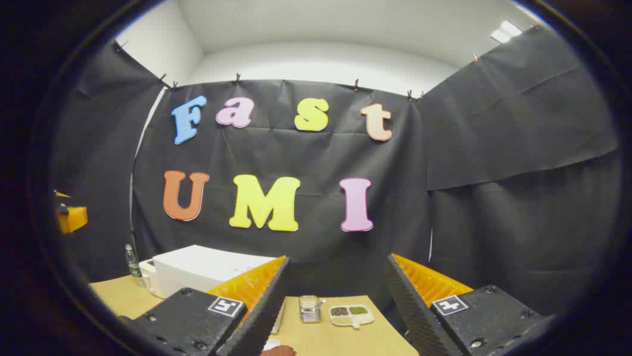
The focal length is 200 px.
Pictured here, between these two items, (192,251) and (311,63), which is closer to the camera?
(192,251)

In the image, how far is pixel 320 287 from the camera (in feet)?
2.643

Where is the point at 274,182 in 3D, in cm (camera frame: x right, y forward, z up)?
(-20.6, 94.1, -2.3)

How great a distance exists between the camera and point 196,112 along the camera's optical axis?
0.954 meters

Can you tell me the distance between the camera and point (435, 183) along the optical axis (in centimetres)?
88.8

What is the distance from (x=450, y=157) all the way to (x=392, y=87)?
0.734 m

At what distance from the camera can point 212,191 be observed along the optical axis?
900mm

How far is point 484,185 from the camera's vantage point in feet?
1.892

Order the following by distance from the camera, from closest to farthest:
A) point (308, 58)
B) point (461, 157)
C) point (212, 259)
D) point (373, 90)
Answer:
point (212, 259) → point (461, 157) → point (373, 90) → point (308, 58)

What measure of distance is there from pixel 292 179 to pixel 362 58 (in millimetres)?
1313

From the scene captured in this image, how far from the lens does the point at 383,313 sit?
764mm

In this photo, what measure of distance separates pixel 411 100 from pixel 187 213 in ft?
5.301

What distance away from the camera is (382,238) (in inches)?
34.86

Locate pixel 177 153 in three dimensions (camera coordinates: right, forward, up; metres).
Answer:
(-0.813, 0.893, 0.166)

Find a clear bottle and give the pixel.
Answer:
(133, 261)

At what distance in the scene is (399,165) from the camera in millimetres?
977

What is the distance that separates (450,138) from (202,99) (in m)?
1.495
